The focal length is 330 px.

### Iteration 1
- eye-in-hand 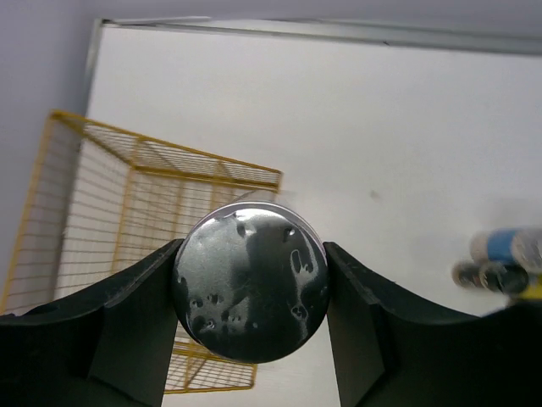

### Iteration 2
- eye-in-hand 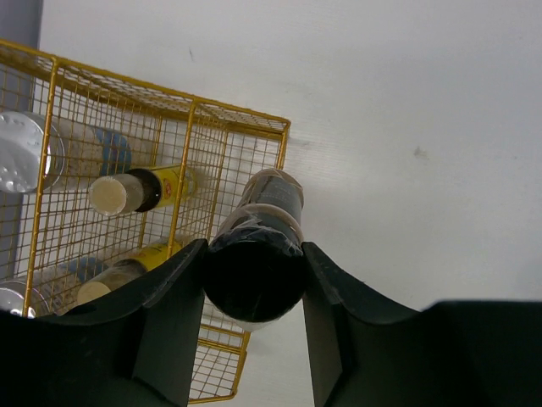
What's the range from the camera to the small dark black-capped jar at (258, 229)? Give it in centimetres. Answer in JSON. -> {"answer_cm": 13.0}
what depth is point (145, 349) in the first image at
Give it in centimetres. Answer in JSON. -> {"answer_cm": 9.7}
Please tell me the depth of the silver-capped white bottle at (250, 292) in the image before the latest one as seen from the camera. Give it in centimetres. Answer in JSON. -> {"answer_cm": 11.4}
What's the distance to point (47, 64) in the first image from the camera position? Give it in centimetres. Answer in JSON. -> {"answer_cm": 50.7}
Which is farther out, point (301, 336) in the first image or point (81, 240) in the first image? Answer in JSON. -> {"answer": "point (81, 240) in the first image"}
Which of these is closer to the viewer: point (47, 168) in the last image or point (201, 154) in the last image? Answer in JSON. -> {"answer": "point (47, 168) in the last image"}
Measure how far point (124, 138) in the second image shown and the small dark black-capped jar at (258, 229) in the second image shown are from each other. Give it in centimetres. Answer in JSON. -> {"answer_cm": 24.9}
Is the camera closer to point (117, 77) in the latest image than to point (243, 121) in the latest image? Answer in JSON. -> {"answer": true}
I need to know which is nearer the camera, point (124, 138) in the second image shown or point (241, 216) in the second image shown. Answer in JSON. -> {"answer": "point (241, 216) in the second image shown"}
